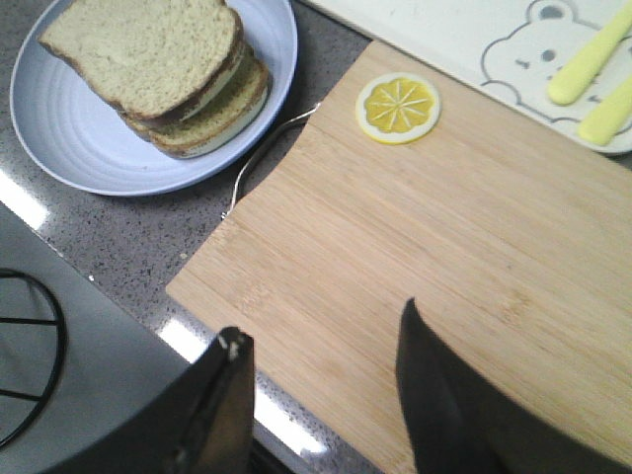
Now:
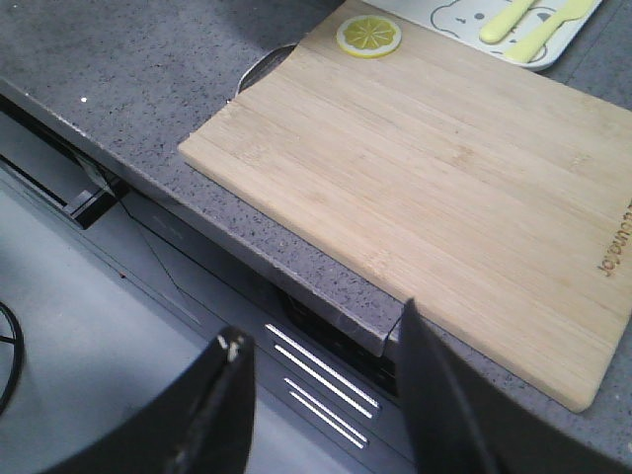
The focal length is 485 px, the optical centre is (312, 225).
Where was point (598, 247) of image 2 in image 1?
out of view
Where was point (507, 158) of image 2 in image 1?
[574, 311]
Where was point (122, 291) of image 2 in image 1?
hidden
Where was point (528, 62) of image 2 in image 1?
[610, 142]
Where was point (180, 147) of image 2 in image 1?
[167, 290]
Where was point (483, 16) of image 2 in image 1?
[554, 55]
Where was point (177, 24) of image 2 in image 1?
hidden
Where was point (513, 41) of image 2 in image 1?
[592, 100]
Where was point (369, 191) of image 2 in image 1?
hidden
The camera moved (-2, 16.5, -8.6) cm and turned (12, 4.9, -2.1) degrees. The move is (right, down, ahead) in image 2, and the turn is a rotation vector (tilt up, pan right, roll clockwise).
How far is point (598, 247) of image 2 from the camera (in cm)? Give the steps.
Match in image 1: out of view, so can't triangulate
Depth ≈ 32.3 cm
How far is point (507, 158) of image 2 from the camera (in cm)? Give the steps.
Match in image 1: (574, 311)
Lens distortion: small
With the camera's turn undone = (574, 311) rotated by (-12, -4.9, 2.1) degrees = (532, 425)
Shift in y = 425 − 158 = 267 px
Pixels from centre = 425 − 225 = 200 px
Depth = (focal length × move down − pixels from centre × move ahead) ÷ shift = (485 × 16.5 − 200 × (-8.6)) ÷ 267 = (8002.5 − (-1720)) ÷ 267 = 9722.5 ÷ 267 = 36.4 cm
